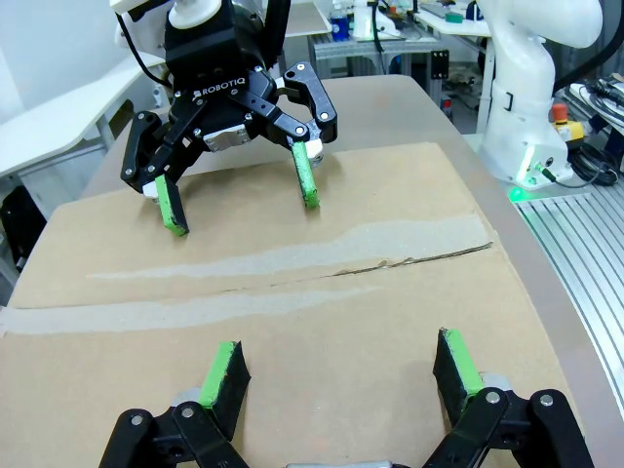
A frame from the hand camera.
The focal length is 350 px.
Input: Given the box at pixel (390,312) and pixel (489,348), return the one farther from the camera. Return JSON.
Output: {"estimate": "box at pixel (390,312)"}
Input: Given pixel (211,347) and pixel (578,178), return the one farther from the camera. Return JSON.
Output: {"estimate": "pixel (578,178)"}
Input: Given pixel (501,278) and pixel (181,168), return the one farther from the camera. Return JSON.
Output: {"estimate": "pixel (181,168)"}
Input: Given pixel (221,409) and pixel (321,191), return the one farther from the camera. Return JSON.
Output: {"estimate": "pixel (321,191)"}
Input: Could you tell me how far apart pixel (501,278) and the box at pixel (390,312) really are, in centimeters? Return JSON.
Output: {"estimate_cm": 6.7}
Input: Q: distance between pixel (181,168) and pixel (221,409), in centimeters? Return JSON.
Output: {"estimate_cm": 19.2}
